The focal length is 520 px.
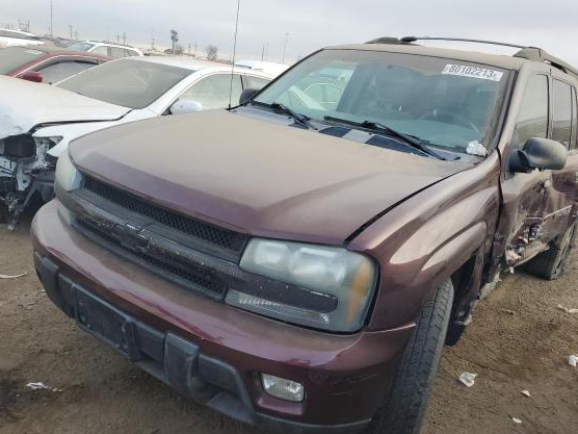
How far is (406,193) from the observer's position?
6.33ft

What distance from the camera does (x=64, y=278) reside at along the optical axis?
83.6 inches

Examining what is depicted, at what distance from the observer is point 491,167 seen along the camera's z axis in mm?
2389

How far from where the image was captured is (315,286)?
1.66 m

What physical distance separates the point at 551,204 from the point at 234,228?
8.34ft

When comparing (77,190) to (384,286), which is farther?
(77,190)

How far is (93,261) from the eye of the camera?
206cm

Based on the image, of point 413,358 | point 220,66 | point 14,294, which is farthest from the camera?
point 220,66

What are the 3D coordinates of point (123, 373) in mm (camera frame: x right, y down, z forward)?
(-834, 785, 2614)

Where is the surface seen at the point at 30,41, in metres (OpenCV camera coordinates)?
(-10.95, -7.45, 22.29)

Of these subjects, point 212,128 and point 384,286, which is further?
point 212,128

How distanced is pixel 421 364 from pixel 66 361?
179 cm

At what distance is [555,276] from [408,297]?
3841mm

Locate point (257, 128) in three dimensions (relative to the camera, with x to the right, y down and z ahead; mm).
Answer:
(-165, -461, 2706)

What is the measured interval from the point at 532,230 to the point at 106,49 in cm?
1469

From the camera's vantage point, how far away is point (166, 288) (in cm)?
188

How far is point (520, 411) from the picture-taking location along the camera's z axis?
8.94 ft

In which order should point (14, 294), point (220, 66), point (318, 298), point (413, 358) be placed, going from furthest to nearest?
point (220, 66) → point (14, 294) → point (413, 358) → point (318, 298)

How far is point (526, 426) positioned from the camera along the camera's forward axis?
2609 mm

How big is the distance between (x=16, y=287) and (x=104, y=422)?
5.01 ft

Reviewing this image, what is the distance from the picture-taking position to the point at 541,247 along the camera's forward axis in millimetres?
3749

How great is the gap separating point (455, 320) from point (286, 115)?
4.84ft
